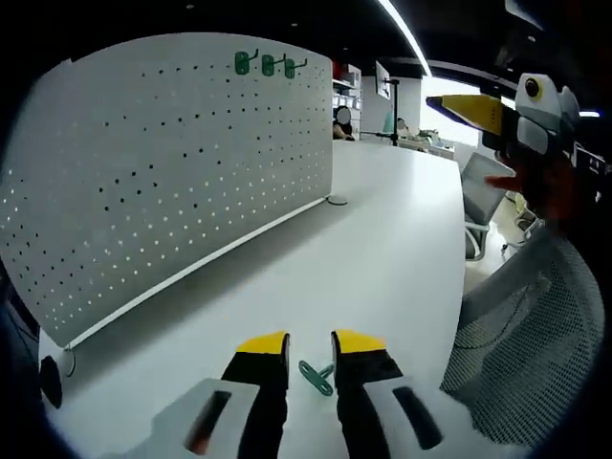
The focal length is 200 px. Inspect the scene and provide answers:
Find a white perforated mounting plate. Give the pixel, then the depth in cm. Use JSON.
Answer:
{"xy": [172, 172], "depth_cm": 21.6}

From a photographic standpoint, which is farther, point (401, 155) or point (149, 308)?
point (401, 155)

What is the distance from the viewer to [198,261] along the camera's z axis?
31.1 cm

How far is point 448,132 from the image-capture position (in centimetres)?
368.7

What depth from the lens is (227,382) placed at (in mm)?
59

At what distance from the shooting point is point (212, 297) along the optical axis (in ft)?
0.815

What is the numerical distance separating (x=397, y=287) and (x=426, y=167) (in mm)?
963

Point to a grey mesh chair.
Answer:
[515, 354]

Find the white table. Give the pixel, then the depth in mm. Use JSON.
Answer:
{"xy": [392, 249], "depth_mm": 338}

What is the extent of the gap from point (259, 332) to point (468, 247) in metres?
1.182

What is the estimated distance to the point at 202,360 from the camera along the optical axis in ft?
0.558

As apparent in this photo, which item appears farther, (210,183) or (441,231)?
(441,231)

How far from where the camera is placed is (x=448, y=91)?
320.7cm

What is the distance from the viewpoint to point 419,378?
0.148 metres

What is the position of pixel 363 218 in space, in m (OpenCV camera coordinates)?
(0.122, -0.041, 0.434)

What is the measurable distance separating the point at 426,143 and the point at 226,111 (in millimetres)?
3430

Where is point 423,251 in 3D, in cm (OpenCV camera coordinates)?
(21.0, 2.6, 32.8)

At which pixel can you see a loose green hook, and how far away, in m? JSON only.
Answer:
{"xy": [316, 375], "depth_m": 0.147}

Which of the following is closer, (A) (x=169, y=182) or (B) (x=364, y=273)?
(A) (x=169, y=182)

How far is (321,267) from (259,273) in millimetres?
94

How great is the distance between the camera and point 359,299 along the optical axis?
0.248 m
